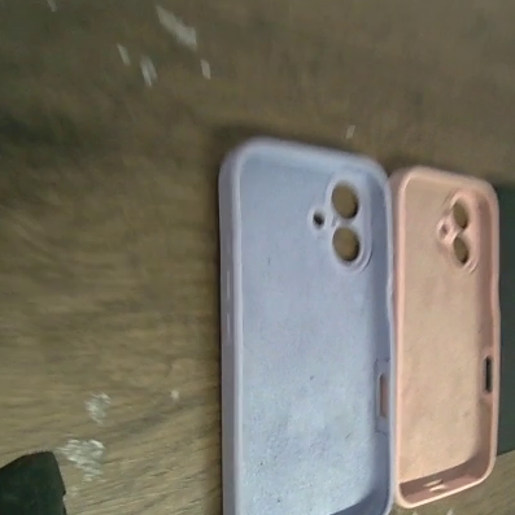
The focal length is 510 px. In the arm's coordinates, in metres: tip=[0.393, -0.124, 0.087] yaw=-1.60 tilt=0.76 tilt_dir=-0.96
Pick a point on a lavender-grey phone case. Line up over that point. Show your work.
Lavender-grey phone case: at (305, 311)
Spot straight below the gripper: (138, 405)
Error right in the image ≈ 0.065 m
Error up in the image ≈ 0.027 m
Image right, in the arm's axes = (cos(yaw), sin(yaw)) = (cos(-1.60), sin(-1.60)) = (-0.029, -1.000)
Image up, in the arm's axes = (-sin(yaw), cos(yaw)) = (1.000, -0.029)
Move = error right × image right + error up × image up = 0.065 × (-0.029, -1.000) + 0.027 × (1.000, -0.029) = (0.025, -0.066) m
Target = tip + move = (0.393, -0.124) + (0.025, -0.066) = (0.418, -0.190) m
Distance to move = √(0.025² + (-0.066)²) = 0.071 m
Lined up already (within 0.02 m)? 0.071 ≥ 0.02, so no
